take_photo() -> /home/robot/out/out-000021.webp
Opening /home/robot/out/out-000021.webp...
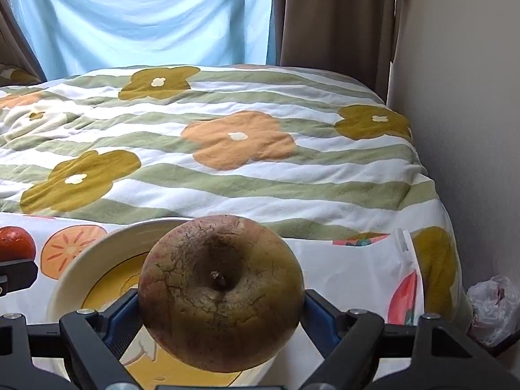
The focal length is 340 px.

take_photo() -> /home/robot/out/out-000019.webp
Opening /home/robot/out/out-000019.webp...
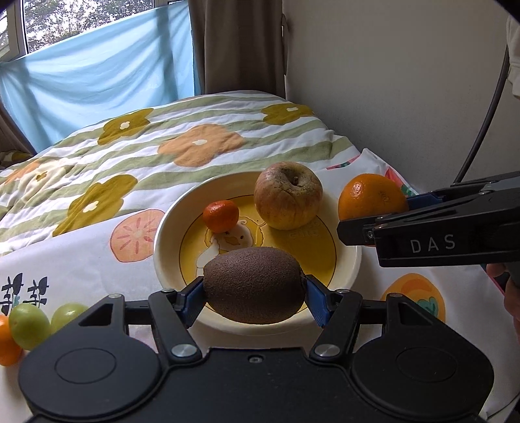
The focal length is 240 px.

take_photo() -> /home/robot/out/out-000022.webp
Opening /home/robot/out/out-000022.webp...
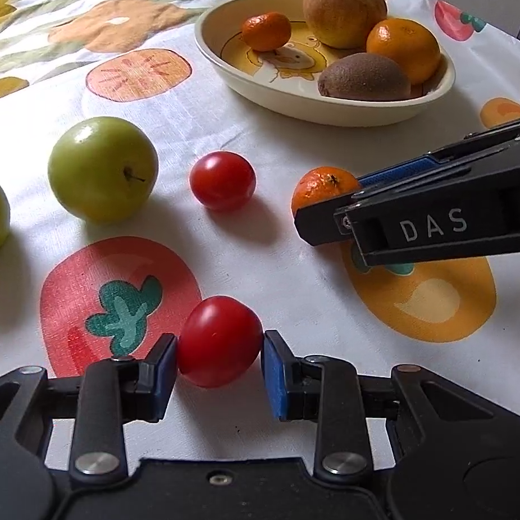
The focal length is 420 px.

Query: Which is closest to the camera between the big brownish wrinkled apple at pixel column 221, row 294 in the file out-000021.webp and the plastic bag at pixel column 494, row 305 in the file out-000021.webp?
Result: The big brownish wrinkled apple
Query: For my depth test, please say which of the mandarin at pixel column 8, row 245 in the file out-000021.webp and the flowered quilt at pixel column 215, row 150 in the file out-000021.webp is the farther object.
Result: The flowered quilt
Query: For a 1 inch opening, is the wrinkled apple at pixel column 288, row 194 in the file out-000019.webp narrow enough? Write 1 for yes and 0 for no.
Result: 0
